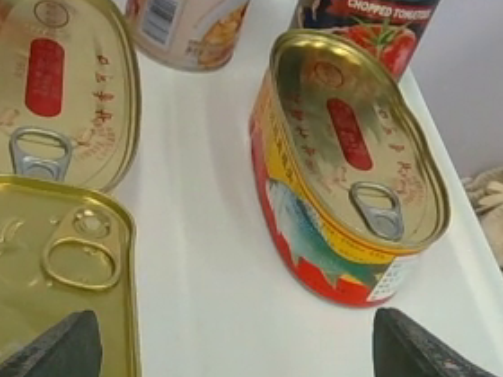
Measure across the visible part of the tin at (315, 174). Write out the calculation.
Physical size ≈ 8.4 cm
Opposite edges: (260, 200), (419, 128)
Size in pixels = √((419 - 260)² + (200 - 128)²) = 175 px
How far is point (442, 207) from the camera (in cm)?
29.8
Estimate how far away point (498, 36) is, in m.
0.697
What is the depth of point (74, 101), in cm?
26.8
